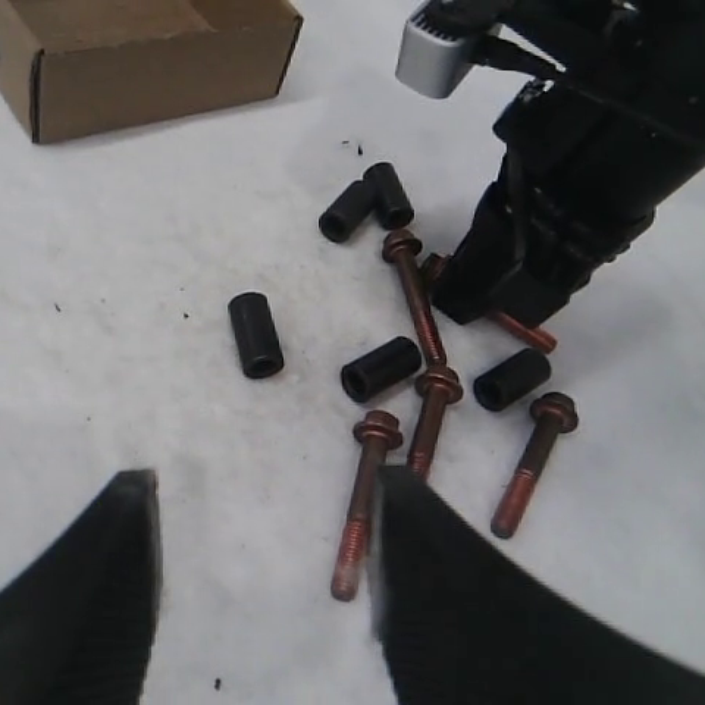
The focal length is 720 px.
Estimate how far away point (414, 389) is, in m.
0.318
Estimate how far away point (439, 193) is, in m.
0.410
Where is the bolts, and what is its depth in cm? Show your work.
Location: (362, 482)
Edge pixels: (353, 598), (381, 411)
Size in pixels = sqrt((381 - 353)^2 + (598 - 411)^2) = 189 px
Actual size ≈ 7.0 cm
Distance = focal length * actual size / size in pixels = 720 * 7.0 / 189 = 26.7 cm
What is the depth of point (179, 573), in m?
0.243
